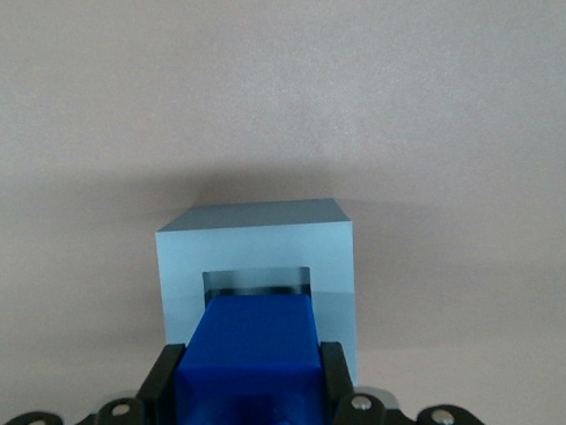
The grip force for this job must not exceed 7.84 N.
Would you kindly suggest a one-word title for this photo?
Robotics
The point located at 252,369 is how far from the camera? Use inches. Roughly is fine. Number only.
5
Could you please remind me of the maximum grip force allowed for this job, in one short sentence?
The maximum grip force allowed is 7.84 N.
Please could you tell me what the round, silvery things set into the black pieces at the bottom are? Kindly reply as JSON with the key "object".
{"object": "screws"}
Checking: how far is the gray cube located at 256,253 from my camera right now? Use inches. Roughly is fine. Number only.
8
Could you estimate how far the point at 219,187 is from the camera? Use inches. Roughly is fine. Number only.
11
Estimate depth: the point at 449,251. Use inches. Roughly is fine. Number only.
11
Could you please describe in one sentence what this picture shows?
A pale blue box-shaped object with a rectangular opening sits on a plain greyish-beige surface, with a deep blue part and black pieces with screws in front of it.
